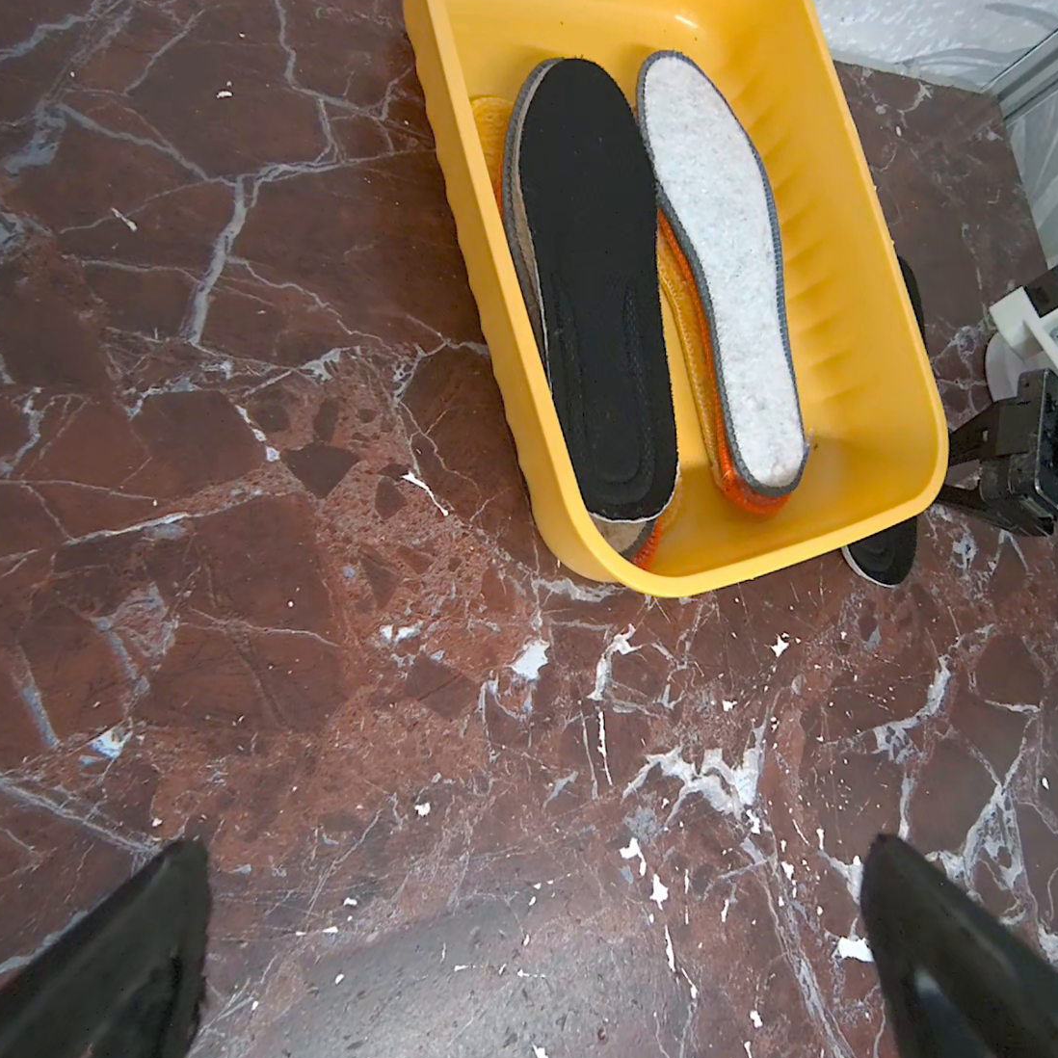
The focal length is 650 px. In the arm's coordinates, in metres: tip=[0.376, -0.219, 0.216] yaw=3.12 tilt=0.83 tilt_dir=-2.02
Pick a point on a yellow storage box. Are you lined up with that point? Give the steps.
Yellow storage box: at (508, 0)
Spot straight below the gripper: (342, 757)
Offset right in the image ≈ 0.063 m
Offset up in the image ≈ 0.387 m
Image right, in the arm's axes = (cos(yaw), sin(yaw)) = (cos(3.12), sin(3.12)) = (-1.000, 0.022)
Image up, in the arm's axes = (-sin(yaw), cos(yaw)) = (-0.022, -1.000)
Move = offset right · image right + offset up · image up = 0.063 · (-1.000, 0.022) + 0.387 · (-0.022, -1.000) = (-0.072, -0.386) m
Target = tip + move = (0.376, -0.219) + (-0.072, -0.386) = (0.304, -0.605) m
Length of the move = √((-0.072)² + (-0.386)²) = 0.393 m
Lined up (within 0.02 m)? 0.393 ≥ 0.02, so no
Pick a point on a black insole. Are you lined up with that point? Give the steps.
Black insole: at (585, 173)
Spot straight below the gripper: (342, 757)
Offset right in the image ≈ 0.096 m
Offset up in the image ≈ 0.267 m
Image right, in the arm's axes = (cos(yaw), sin(yaw)) = (cos(3.12), sin(3.12)) = (-1.000, 0.022)
Image up, in the arm's axes = (-sin(yaw), cos(yaw)) = (-0.022, -1.000)
Move = offset right · image right + offset up · image up = 0.096 · (-1.000, 0.022) + 0.267 · (-0.022, -1.000) = (-0.102, -0.265) m
Target = tip + move = (0.376, -0.219) + (-0.102, -0.265) = (0.274, -0.484) m
Length of the move = √((-0.102)² + (-0.265)²) = 0.284 m
Lined up (within 0.02 m)? 0.284 ≥ 0.02, so no
